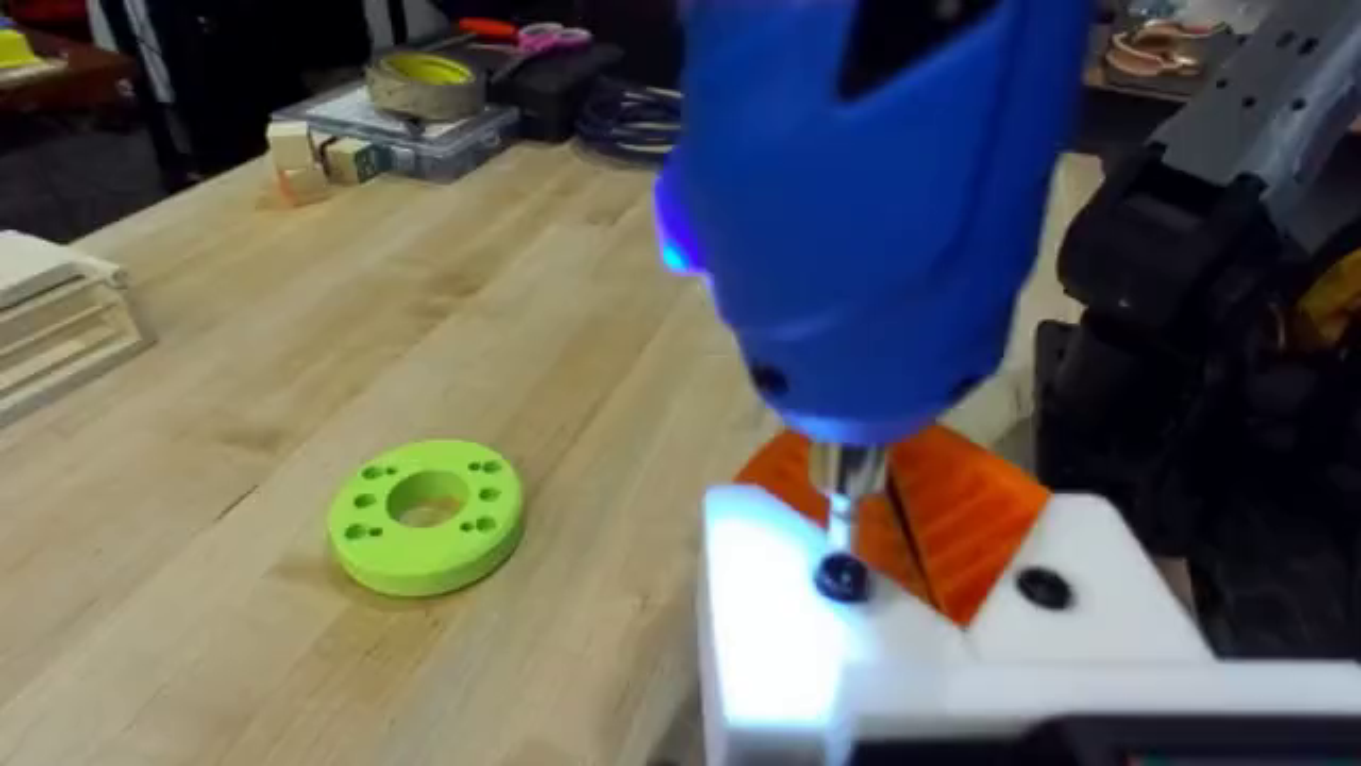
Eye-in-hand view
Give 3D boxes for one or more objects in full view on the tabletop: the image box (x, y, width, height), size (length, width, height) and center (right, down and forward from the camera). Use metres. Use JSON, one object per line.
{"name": "lime green plastic disc", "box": [327, 440, 196, 158], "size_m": [0.083, 0.080, 0.021], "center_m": [-0.118, 0.066, 0.365]}

